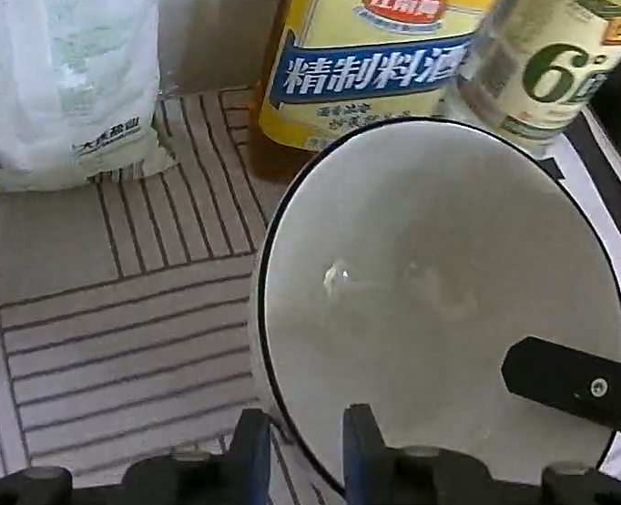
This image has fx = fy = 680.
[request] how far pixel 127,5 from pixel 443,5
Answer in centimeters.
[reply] 11.1 cm
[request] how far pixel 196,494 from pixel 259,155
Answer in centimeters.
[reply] 22.6 cm
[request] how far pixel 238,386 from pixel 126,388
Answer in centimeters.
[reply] 4.5 cm
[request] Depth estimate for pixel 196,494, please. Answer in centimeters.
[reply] 9.5 cm
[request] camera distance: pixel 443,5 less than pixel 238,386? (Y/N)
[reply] Y
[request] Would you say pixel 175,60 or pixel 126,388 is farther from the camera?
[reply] pixel 175,60
